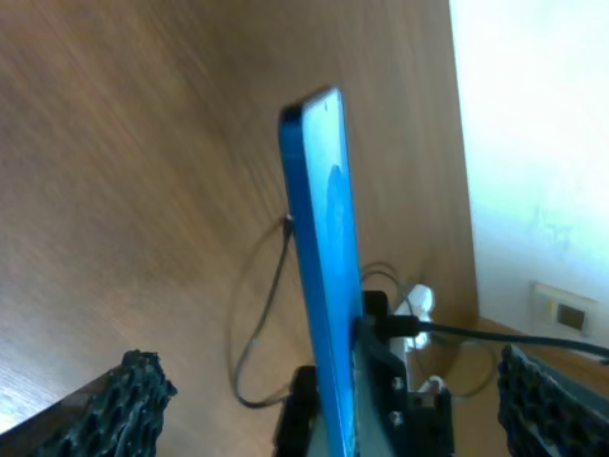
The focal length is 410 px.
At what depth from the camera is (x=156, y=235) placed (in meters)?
0.351

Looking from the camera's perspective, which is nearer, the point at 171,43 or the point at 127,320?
the point at 171,43

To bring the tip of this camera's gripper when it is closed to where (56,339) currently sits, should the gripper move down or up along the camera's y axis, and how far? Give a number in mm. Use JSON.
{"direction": "down", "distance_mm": 49}

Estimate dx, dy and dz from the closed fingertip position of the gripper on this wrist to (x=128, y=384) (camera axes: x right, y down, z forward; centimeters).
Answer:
(-4.1, -0.3, -1.1)

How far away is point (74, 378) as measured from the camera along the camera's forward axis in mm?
337

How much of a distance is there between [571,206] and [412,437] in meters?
0.617

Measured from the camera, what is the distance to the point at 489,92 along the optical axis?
627 mm

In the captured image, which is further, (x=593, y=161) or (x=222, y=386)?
(x=593, y=161)

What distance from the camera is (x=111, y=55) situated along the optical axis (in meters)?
0.289

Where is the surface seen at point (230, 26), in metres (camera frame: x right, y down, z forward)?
(-0.060, -0.167, 0.344)

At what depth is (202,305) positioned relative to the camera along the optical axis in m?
0.406

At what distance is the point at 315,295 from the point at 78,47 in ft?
0.791

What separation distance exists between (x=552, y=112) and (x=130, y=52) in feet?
1.856

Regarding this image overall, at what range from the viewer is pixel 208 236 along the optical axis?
0.388 metres

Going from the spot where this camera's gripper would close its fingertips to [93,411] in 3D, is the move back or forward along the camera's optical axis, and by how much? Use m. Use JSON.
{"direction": "back", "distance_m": 0.023}

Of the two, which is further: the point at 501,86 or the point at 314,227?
the point at 501,86

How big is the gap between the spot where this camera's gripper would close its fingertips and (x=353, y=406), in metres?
0.111

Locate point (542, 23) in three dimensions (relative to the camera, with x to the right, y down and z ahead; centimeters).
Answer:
(30.9, -26.6, 50.9)

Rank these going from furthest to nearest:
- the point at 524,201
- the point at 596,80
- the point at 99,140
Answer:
the point at 524,201
the point at 596,80
the point at 99,140

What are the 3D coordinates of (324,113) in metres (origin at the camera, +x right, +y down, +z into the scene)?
(0.007, -0.042, 0.152)

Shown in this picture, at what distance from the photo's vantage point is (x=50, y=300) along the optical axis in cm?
30.7

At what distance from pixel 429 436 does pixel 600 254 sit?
0.662 m

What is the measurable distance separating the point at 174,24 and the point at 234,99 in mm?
75

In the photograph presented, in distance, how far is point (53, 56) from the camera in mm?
268

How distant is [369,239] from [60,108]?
1.344ft

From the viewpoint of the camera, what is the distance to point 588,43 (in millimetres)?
489

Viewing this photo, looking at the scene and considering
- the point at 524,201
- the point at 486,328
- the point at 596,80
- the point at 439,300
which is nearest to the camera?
the point at 596,80
